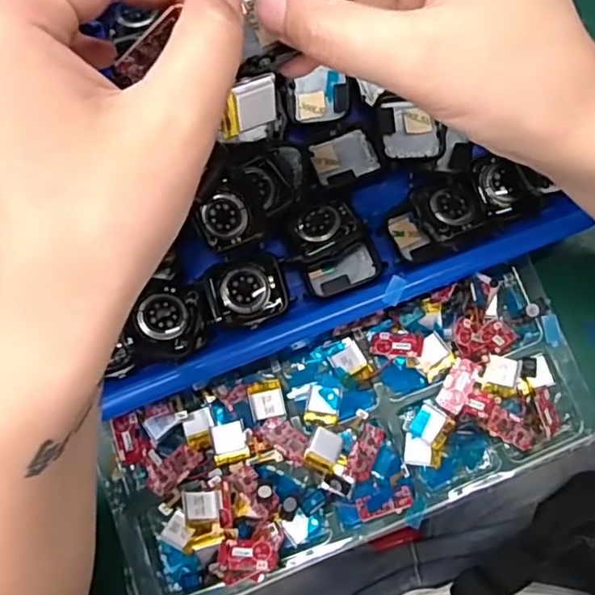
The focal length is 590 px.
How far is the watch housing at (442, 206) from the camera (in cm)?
32.0
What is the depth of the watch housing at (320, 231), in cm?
32.1
